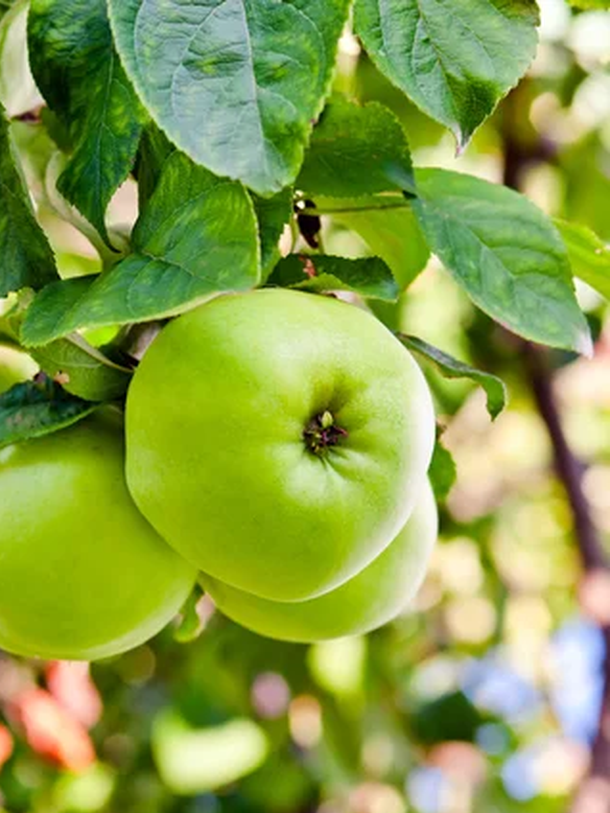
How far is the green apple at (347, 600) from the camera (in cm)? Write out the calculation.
Edge pixels: (215, 608), (438, 513)
Real size ≈ 5.8 cm
Size in the image = √((438 - 215)² + (608 - 513)²) = 242 px
Focal length ≈ 3650 px
Depth = focal length · real size / size in the image = 3650 · 5.8 / 242 = 87.5 cm
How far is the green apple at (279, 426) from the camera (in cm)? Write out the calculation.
Edge pixels: (285, 289), (285, 603)
Real size ≈ 7.1 cm
Size in the image = 603 - 289 = 314 px
Depth = focal length · real size / size in the image = 3650 · 7.1 / 314 = 82.5 cm
